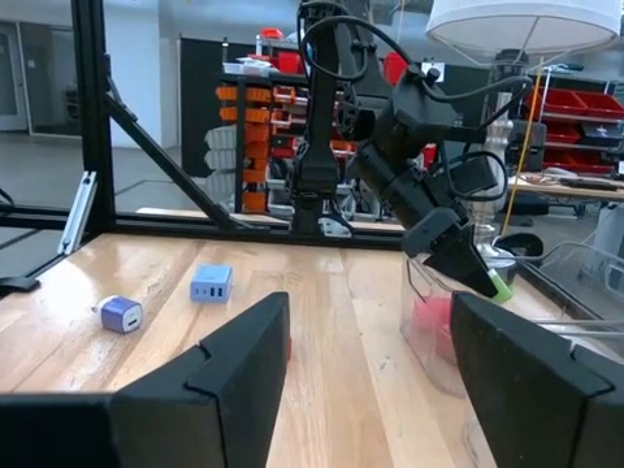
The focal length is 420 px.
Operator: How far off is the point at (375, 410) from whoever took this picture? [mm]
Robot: Roughly 361 mm
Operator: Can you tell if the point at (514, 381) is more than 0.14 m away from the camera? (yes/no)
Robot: No
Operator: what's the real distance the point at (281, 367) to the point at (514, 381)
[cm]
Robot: Roughly 4.8 cm
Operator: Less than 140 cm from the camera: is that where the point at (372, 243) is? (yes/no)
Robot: Yes
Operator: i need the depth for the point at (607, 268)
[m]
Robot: Roughly 0.523 m
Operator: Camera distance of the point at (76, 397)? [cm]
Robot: Roughly 3.6 cm
